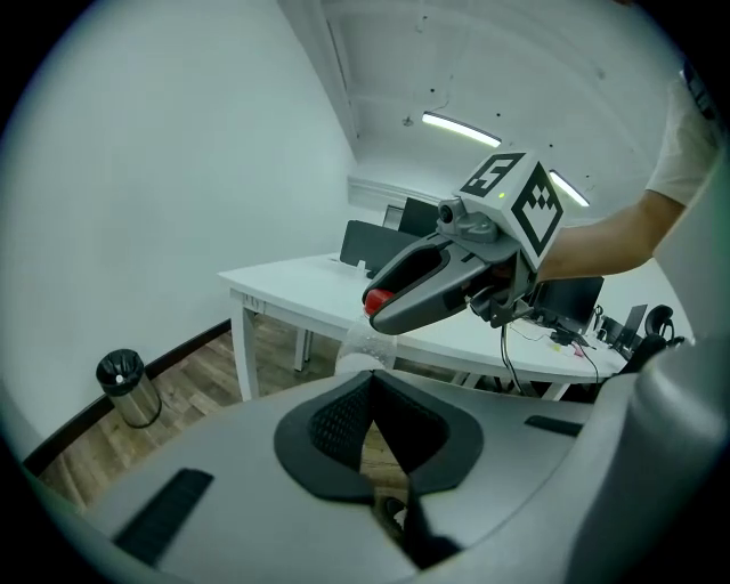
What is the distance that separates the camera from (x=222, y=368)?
841 mm

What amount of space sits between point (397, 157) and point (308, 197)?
2303 mm

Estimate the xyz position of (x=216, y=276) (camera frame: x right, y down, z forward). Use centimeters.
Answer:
(-103.7, -8.1, 95.4)

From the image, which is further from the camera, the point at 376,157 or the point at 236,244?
the point at 376,157

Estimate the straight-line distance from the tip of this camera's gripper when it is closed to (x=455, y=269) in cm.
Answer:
9.0

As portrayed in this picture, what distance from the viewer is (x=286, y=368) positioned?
1.050 meters

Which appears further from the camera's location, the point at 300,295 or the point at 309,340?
the point at 309,340

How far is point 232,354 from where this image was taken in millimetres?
978

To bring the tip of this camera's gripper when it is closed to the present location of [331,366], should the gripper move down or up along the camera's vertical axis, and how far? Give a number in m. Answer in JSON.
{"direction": "down", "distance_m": 0.528}

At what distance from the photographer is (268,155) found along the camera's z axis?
1.026 meters

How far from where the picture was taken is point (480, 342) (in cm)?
41.0

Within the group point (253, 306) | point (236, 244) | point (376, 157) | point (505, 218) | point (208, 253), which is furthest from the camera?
point (376, 157)

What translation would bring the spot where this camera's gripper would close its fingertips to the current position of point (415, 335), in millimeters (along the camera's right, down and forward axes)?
(98, 53, 260)

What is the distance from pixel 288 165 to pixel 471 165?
3507 mm

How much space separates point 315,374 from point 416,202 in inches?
49.94

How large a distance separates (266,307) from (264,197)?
1227 millimetres

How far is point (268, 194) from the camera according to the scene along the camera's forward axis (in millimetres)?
1206

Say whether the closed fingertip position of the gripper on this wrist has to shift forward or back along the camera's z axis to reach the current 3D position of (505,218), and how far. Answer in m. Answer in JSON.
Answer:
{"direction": "back", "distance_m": 0.023}

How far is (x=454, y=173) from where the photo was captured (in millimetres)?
2875

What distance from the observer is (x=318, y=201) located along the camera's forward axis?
210.5 cm

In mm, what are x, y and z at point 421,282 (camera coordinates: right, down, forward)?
(43, -5, 136)

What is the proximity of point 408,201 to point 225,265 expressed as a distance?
128.4 cm

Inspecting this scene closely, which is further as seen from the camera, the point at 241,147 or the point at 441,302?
the point at 241,147

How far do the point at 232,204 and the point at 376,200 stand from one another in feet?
9.611

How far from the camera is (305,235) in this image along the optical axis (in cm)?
204.4

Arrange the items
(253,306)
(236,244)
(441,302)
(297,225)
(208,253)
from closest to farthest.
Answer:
1. (441,302)
2. (253,306)
3. (208,253)
4. (236,244)
5. (297,225)

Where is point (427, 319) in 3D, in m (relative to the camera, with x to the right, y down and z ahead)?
(0.046, 0.025, 0.131)
